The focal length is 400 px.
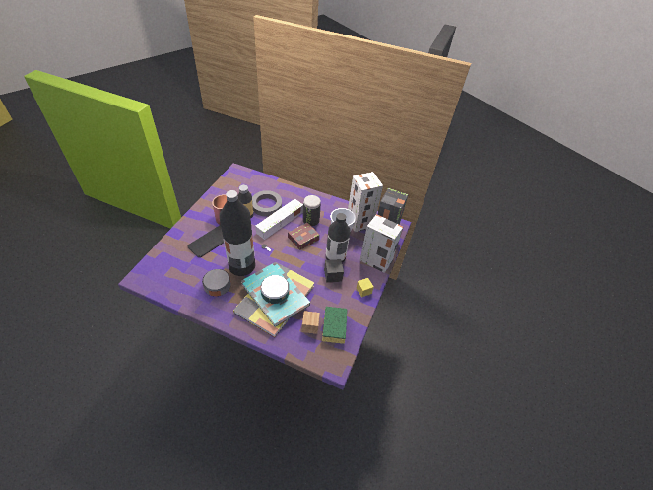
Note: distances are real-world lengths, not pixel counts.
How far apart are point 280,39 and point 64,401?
168.2 centimetres

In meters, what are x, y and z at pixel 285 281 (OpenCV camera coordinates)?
(-0.126, 0.109, 1.192)

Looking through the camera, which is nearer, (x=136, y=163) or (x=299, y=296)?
(x=299, y=296)

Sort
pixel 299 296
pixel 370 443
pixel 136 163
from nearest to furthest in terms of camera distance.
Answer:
pixel 299 296, pixel 370 443, pixel 136 163

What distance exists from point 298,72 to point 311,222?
59.1 centimetres

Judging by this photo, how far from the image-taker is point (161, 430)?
5.163ft

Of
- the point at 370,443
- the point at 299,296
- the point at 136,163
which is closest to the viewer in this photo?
the point at 299,296

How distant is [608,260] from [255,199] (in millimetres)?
2075

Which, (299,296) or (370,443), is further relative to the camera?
(370,443)

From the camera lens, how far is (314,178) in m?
1.886

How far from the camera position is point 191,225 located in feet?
4.621

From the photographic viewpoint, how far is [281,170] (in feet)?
6.335

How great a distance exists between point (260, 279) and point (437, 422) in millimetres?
1024

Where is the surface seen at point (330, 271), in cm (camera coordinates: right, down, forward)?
(0.9, 8.3, 125.4)

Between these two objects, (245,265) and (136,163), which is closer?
(245,265)

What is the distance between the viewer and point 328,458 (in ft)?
5.113

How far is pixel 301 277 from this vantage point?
1.272 meters

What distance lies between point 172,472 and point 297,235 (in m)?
1.021

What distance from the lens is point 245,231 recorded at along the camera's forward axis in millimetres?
1142

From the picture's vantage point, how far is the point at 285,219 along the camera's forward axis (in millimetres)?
1418

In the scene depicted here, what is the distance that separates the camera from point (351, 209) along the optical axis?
1421mm

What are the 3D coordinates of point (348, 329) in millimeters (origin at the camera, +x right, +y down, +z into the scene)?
(61, 249, 1182)

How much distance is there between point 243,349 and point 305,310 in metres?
0.748
